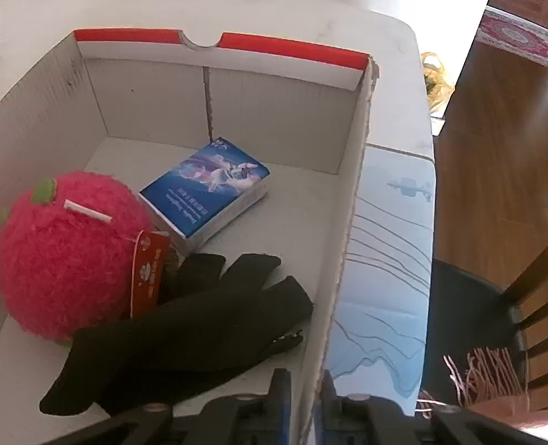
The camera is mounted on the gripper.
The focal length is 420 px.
The point at [403, 62] sits 448 millimeters from the camera.
The distance from the camera to the point at [219, 187] is 283 millimeters.
In the real scene, the point at [116, 103] and the point at [219, 187] are separated by 122 millimeters, point to point.
